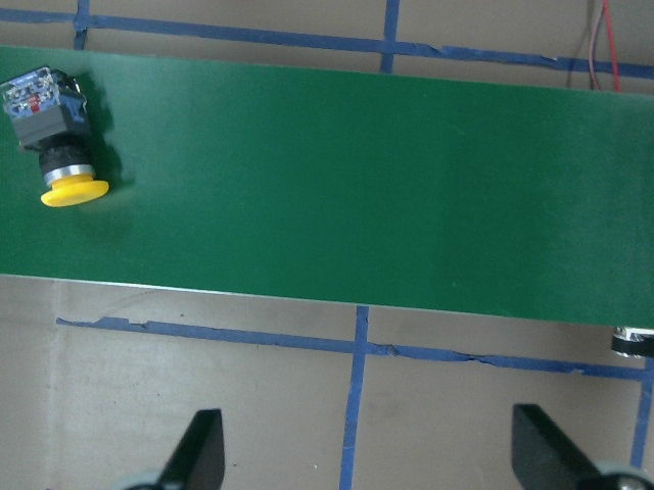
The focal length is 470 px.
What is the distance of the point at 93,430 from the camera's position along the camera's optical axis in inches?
15.71

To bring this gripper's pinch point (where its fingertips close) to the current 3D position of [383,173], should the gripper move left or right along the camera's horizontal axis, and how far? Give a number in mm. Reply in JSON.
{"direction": "right", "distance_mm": 24}

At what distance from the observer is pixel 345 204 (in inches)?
12.12

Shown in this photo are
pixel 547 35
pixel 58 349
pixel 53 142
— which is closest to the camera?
pixel 53 142

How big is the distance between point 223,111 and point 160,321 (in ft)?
0.61

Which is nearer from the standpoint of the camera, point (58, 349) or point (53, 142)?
point (53, 142)

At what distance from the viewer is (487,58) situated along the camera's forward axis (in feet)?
1.21

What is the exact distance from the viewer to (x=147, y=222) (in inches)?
12.23

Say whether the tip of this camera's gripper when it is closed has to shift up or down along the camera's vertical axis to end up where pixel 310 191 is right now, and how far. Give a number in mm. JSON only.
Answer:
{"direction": "up", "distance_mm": 94}

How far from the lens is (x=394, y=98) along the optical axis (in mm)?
304

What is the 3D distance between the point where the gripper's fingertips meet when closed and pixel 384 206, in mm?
171

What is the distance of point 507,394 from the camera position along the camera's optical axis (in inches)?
15.39

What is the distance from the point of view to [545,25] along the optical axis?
36.5cm

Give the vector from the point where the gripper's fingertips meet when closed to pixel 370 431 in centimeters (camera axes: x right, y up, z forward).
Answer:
(2.3, -9.7, 23.5)

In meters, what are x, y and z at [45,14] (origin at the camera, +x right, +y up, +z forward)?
(-0.223, 0.183, 0.371)

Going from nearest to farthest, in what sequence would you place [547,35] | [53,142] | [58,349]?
1. [53,142]
2. [547,35]
3. [58,349]

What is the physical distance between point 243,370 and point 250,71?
233 millimetres

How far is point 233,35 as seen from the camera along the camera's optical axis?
1.214ft

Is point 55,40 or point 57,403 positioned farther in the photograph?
point 57,403

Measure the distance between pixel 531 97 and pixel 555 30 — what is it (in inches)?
4.19

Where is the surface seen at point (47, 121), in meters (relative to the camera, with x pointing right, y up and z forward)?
(-0.172, 0.076, 0.289)

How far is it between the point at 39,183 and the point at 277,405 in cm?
24.4

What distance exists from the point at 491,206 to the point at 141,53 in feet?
0.95

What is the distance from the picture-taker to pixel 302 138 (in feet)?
1.00

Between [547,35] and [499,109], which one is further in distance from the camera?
[547,35]

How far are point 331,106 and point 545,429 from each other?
0.23 metres

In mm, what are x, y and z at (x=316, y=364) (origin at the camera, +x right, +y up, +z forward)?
(-10, -98, 392)
